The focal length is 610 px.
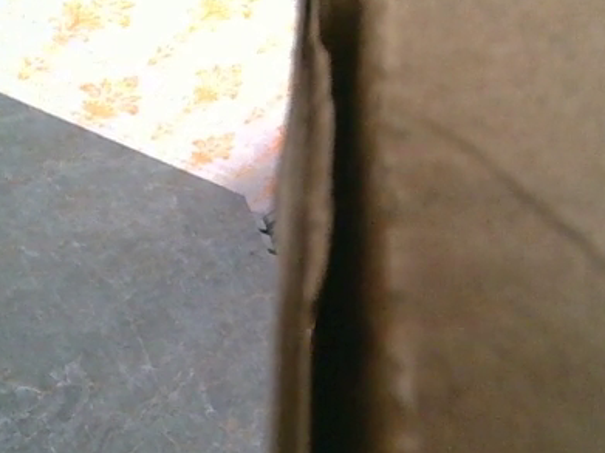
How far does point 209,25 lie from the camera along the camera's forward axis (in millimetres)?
461

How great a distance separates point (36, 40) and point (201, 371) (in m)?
0.26

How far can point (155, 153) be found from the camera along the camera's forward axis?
57.2cm

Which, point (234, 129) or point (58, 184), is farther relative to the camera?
point (234, 129)

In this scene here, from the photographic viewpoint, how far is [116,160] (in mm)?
511

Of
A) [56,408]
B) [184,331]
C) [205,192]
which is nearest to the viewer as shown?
[56,408]

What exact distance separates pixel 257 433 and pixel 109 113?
0.28 meters

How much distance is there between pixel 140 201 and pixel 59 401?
219 millimetres

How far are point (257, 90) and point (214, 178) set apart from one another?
13.3 cm

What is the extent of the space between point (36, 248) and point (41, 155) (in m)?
0.09

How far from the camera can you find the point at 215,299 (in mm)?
528

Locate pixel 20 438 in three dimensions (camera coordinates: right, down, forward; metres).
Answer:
(-0.139, 0.104, 0.289)

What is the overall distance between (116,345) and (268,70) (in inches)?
10.92

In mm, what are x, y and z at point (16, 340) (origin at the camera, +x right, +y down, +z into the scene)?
(-154, 62, 319)

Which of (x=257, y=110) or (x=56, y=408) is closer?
(x=56, y=408)

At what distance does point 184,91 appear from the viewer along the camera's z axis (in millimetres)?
513

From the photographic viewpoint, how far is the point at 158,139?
0.56 metres

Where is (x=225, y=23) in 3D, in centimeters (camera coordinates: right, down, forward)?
(-5.9, -15.3, 46.7)

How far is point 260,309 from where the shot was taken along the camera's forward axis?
593 millimetres

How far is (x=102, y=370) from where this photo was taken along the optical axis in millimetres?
364

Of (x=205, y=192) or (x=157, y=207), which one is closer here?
(x=157, y=207)

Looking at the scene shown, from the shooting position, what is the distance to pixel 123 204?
0.48 meters

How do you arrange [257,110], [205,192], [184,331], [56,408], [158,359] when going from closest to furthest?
[56,408] < [158,359] < [184,331] < [257,110] < [205,192]
